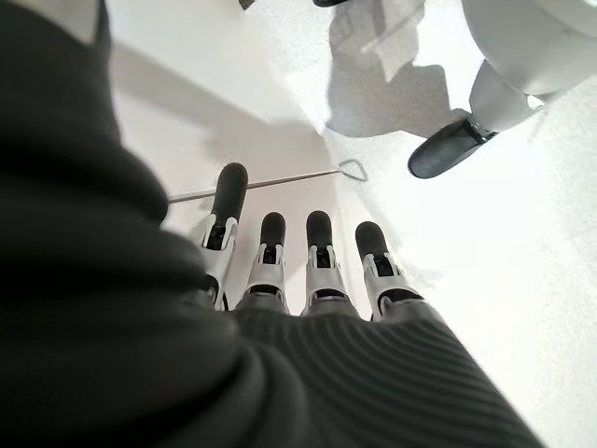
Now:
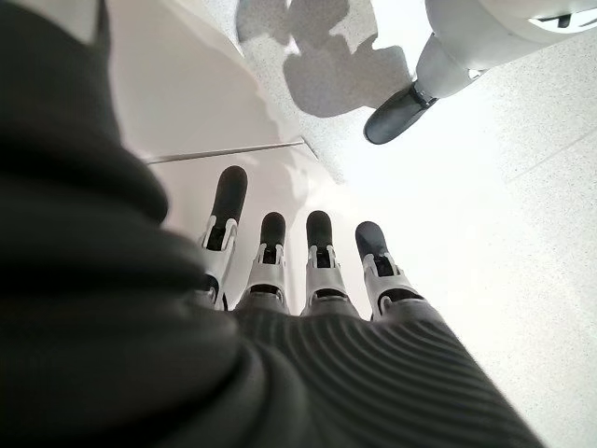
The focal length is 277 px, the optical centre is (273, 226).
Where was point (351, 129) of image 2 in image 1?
[393, 160]
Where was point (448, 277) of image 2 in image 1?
[493, 336]
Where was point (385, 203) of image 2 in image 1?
[425, 243]
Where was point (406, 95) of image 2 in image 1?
[459, 128]
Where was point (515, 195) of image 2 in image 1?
[582, 252]
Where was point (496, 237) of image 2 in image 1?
[556, 298]
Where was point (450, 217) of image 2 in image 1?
[501, 268]
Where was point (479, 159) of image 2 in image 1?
[542, 206]
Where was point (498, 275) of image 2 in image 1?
[554, 342]
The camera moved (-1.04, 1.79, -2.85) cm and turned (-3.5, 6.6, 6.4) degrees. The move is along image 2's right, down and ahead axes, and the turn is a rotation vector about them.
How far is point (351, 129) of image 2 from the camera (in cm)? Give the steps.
Match in image 1: (393, 160)
Lens distortion: small
Without the rotation = (393, 160) rotated by (3.5, -6.6, -6.4) degrees = (350, 134)
Parallax in y = 134 - 129 = 5 px, too small to triangulate
Depth by eye ≈ 54.3 cm
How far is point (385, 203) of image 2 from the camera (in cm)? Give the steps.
Match in image 1: (425, 243)
Lens distortion: small
Without the rotation = (425, 243) rotated by (3.5, -6.6, -6.4) degrees = (386, 211)
Parallax in y = 211 - 203 = 8 px, too small to triangulate
Depth by eye ≈ 56.3 cm
